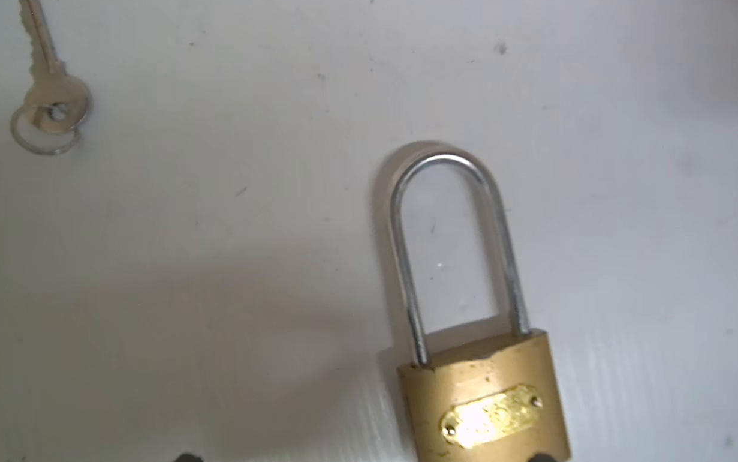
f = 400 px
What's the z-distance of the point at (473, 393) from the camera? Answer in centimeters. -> 13.6 centimeters
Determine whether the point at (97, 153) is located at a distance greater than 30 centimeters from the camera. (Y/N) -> N
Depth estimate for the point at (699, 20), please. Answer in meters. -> 0.180 meters
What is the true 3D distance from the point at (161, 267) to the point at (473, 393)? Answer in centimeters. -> 11.4 centimeters
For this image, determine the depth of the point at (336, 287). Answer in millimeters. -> 145 millimeters
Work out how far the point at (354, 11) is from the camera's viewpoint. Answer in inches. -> 6.0 inches
